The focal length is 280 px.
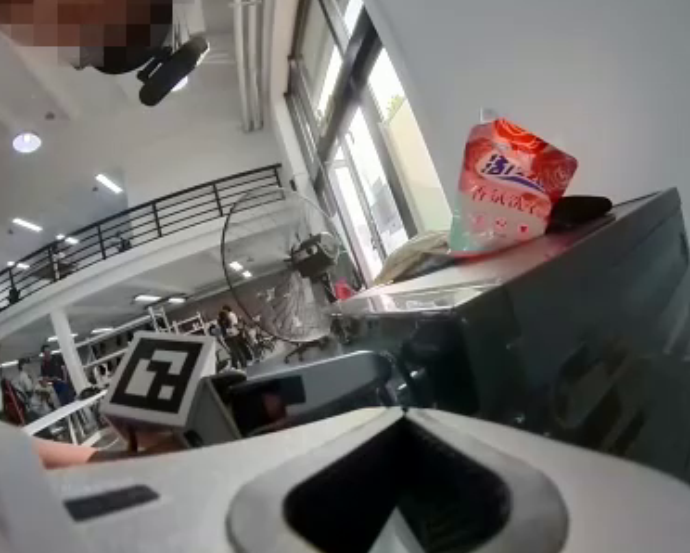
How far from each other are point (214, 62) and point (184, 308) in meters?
5.14

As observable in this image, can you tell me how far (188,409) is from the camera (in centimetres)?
15.4

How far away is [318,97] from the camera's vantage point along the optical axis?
3.53 meters

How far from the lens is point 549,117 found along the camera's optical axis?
0.60 m

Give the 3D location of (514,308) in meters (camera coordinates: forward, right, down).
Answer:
(0.132, 0.090, 0.018)

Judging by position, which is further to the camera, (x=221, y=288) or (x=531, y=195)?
(x=221, y=288)

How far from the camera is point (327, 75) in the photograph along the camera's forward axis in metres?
2.97

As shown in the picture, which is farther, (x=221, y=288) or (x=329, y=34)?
(x=221, y=288)

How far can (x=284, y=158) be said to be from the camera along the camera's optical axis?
4983 mm

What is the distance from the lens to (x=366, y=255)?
11.850 feet

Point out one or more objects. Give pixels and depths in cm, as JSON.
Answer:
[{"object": "red pouch", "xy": [507, 188], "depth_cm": 36.8}]

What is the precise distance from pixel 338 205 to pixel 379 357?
3650 millimetres

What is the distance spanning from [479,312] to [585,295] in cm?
9.6

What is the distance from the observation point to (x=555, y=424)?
13.2 centimetres

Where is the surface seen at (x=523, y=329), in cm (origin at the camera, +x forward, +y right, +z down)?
(13.2, 9.7, 3.0)

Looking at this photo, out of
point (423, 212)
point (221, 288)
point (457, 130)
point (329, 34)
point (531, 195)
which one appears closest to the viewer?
point (531, 195)

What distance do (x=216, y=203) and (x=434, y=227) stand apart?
15.783ft

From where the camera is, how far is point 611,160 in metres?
0.48
